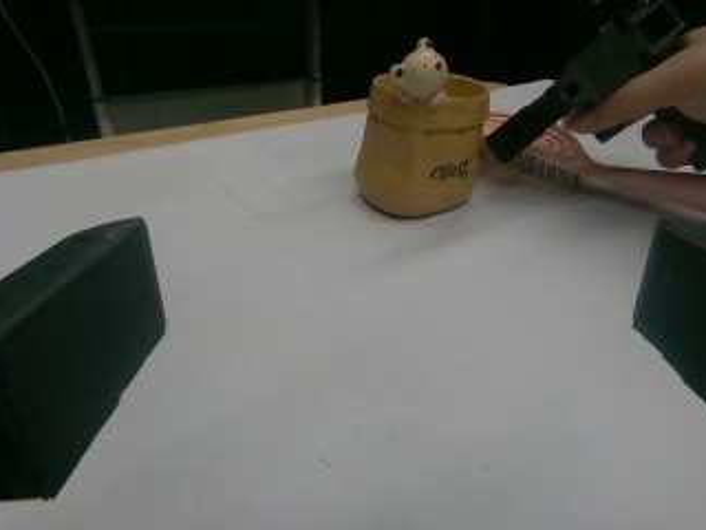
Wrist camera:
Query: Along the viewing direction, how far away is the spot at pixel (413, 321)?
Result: 23.3 centimeters
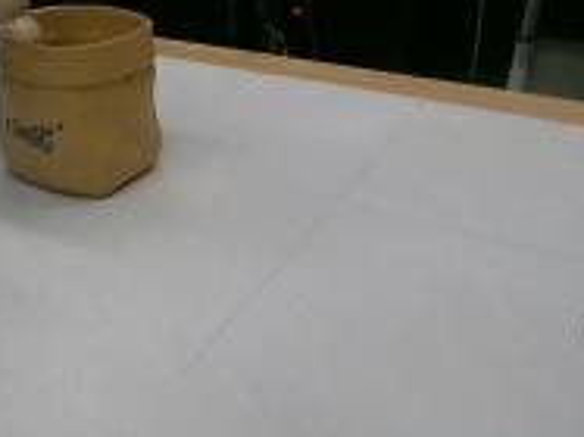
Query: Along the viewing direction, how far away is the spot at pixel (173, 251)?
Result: 28.5 centimeters
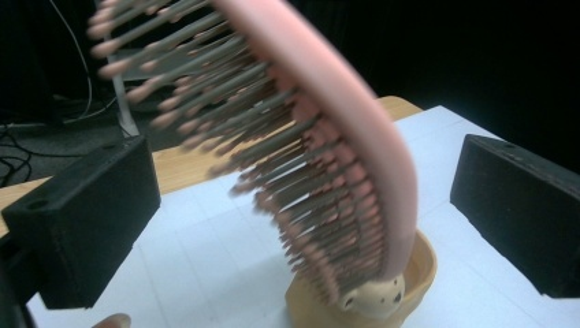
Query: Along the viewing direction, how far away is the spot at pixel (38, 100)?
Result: 118.7 centimeters
